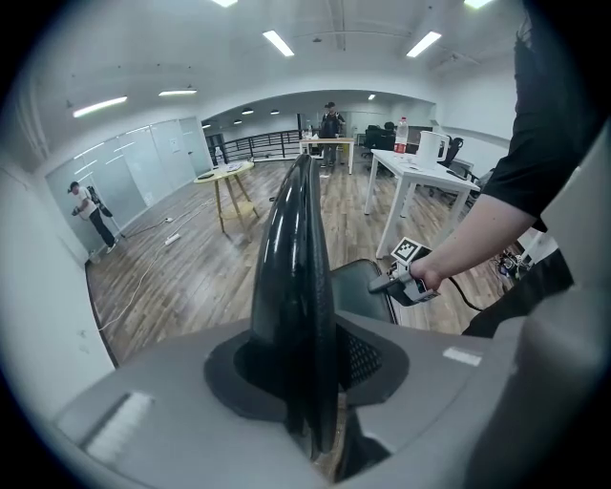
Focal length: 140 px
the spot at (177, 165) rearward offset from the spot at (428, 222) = 190cm
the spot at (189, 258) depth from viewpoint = 128cm
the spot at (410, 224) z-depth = 141cm
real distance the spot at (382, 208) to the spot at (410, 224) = 44cm
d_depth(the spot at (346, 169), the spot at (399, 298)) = 282cm
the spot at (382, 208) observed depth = 173cm
